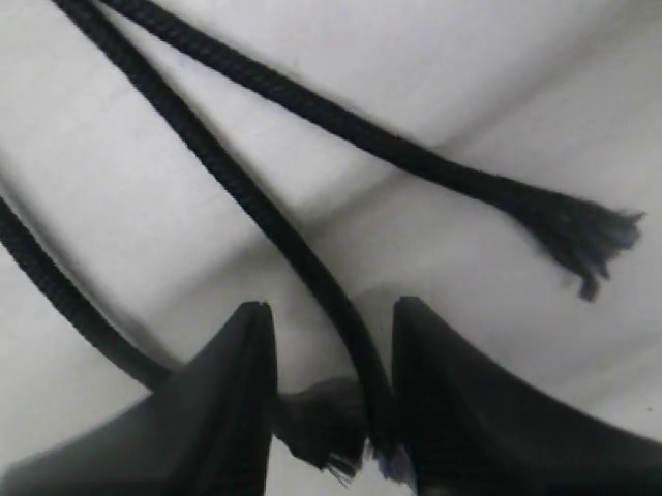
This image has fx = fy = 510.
From this vantage point, how far off is the point at (522,113) in mm? Format: JSON -> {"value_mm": 116}
Give me the depth of the point at (123,448). Answer in mm. Format: JSON -> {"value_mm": 61}
Estimate depth: the point at (525,354). Answer in mm. Format: JSON -> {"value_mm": 135}
What's the z-distance of the point at (340,413) from the camera in mm? Format: JSON -> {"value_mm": 144}
Estimate how far from the lens the point at (181,68) is. Answer in mm. Format: JSON -> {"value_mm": 120}
Depth estimate for the point at (567,214), please. Answer in mm. Format: JSON -> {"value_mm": 122}
